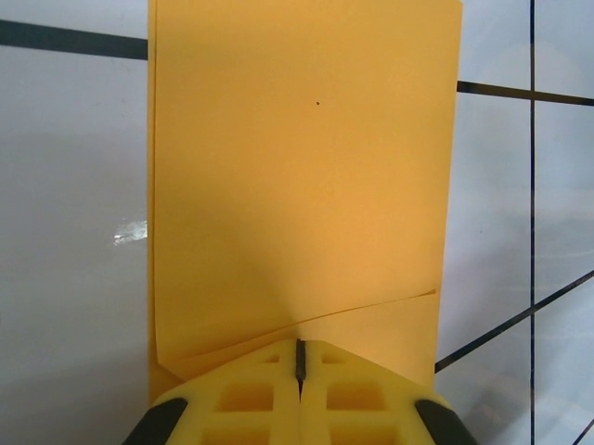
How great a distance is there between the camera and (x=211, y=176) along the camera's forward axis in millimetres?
80

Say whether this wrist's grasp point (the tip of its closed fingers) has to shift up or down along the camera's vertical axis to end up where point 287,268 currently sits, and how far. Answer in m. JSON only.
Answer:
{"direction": "up", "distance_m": 0.023}

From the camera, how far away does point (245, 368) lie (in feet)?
0.25

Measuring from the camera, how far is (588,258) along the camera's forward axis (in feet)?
0.70

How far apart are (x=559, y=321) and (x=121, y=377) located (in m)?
0.22

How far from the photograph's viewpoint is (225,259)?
83 millimetres

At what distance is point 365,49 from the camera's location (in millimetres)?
104

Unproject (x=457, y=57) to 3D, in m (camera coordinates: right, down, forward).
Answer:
(0.057, -0.059, 0.129)

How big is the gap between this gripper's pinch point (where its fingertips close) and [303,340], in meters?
0.008

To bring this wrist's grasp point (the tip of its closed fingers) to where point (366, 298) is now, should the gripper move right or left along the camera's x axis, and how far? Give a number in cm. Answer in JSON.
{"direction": "right", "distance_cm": 2.0}

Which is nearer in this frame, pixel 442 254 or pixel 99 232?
pixel 99 232

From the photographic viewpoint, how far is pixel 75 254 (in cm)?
6.7

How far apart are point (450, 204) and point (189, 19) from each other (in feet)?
0.34

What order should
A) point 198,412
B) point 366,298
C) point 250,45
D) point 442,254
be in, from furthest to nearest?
point 442,254 → point 366,298 → point 250,45 → point 198,412

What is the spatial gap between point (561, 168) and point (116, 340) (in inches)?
8.35

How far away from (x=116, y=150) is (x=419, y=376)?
4.65 inches

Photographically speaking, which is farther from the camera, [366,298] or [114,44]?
[366,298]

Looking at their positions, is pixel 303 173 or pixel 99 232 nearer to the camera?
pixel 99 232

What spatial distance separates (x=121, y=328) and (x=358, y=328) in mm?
66

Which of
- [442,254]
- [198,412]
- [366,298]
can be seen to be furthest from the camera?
[442,254]

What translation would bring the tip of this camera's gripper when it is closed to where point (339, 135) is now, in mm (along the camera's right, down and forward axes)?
(11, -58, 6)

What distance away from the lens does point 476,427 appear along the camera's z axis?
152 mm

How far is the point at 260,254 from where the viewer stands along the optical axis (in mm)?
88

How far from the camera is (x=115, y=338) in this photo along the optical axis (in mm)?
71

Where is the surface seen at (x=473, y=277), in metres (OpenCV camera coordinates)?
(0.070, 0.021, 0.143)

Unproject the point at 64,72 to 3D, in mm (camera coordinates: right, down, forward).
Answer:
(-41, -27, 64)
